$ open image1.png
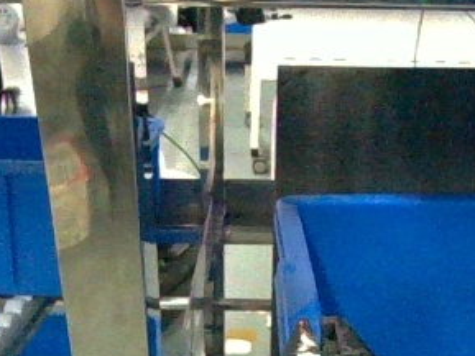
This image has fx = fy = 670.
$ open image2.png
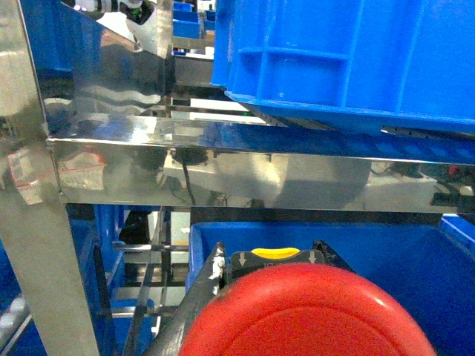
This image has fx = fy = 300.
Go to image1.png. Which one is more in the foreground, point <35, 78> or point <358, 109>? Point <35, 78>.
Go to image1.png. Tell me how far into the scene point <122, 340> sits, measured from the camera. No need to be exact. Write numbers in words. Thirty centimetres.
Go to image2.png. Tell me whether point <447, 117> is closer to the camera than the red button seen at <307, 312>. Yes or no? No.
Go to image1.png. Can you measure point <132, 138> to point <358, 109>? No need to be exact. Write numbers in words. Thirty-one centimetres.
